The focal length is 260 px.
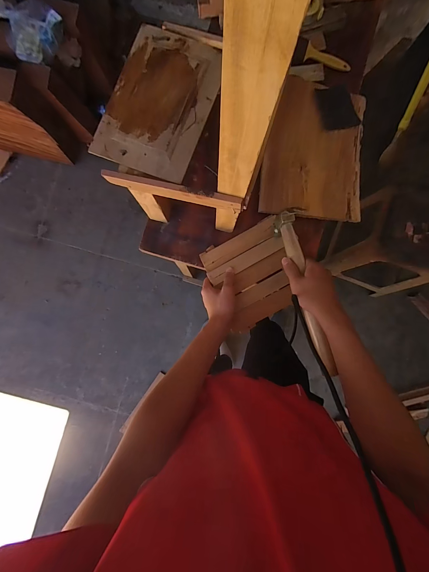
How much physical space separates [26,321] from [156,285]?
74.1cm

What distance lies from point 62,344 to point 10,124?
1.075 meters

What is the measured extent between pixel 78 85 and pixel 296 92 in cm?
116.2

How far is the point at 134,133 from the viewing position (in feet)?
1.279

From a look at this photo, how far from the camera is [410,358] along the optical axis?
1.182m

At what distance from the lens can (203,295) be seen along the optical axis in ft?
1.863

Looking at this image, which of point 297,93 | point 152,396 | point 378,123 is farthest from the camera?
point 378,123

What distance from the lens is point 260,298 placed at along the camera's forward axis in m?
0.586

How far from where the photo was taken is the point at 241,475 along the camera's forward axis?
28.2 centimetres

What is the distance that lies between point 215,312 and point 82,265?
1216 mm

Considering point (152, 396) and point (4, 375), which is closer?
point (152, 396)

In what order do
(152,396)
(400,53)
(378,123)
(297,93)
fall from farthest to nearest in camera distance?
(378,123), (400,53), (297,93), (152,396)

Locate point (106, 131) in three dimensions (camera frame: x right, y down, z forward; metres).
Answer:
(-0.163, -0.233, 0.400)

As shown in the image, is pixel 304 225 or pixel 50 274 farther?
pixel 50 274

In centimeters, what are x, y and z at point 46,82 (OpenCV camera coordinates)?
(-69.7, -84.6, 110.0)

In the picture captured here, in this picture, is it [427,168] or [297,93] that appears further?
[427,168]

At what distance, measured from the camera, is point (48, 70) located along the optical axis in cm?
109.4

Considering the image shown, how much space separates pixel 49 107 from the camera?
1180mm

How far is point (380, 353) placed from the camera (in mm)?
1190

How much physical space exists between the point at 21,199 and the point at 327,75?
1.561 metres

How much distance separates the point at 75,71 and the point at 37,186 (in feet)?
1.978

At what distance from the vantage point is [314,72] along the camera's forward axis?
63.0 centimetres

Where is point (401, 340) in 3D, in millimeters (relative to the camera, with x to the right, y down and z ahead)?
(838, 244, 1185)
